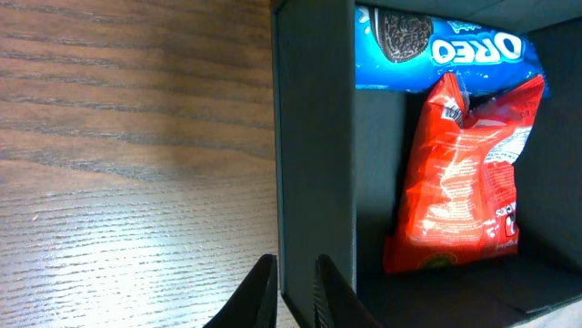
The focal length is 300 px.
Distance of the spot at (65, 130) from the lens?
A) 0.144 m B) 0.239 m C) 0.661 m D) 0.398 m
A) 0.144 m
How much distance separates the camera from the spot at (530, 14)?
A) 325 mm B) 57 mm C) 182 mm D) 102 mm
C) 182 mm
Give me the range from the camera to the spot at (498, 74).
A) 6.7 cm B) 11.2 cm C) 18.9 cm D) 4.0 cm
C) 18.9 cm
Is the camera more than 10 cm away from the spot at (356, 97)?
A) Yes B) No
A) Yes
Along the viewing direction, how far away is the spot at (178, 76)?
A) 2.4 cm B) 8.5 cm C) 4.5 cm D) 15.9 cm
D) 15.9 cm
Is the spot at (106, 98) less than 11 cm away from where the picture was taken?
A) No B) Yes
A) No
